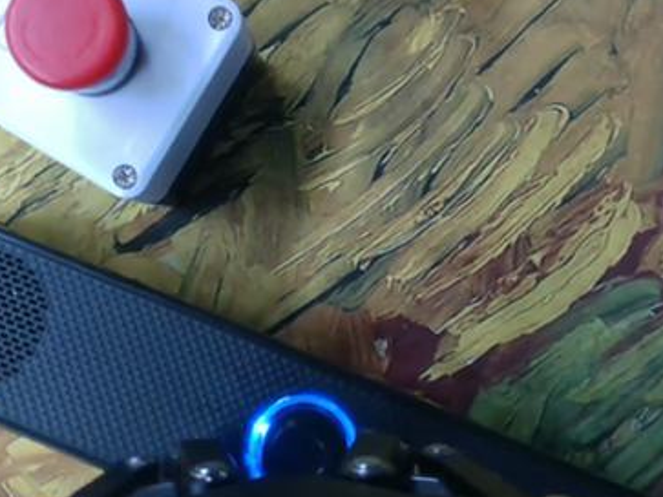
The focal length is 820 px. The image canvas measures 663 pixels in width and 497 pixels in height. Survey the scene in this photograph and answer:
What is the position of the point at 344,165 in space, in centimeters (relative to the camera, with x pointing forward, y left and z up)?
(31.9, -0.5, 3.2)

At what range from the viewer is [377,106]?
0.318 m

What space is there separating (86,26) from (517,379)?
0.201m

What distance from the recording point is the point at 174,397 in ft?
0.879

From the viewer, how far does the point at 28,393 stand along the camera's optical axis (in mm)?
267

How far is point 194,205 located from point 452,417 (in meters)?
0.126

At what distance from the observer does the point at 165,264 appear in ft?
1.049

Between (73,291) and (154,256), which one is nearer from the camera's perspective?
(73,291)

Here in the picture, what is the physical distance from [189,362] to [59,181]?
102 millimetres

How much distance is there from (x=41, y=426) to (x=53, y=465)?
0.060 meters

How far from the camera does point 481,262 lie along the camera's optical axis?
319 millimetres

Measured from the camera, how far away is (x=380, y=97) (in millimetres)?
318

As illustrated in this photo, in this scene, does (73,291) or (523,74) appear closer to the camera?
(73,291)

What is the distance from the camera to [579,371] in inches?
12.53

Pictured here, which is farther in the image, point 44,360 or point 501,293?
point 501,293

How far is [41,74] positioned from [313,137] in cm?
12.0

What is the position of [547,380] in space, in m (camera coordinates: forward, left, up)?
(0.319, -0.082, -0.050)

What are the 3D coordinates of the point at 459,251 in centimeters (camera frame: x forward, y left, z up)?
(31.9, -4.9, -0.1)

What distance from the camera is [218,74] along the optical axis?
0.847 ft

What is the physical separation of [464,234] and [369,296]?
0.044 metres

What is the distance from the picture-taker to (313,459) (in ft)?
0.844
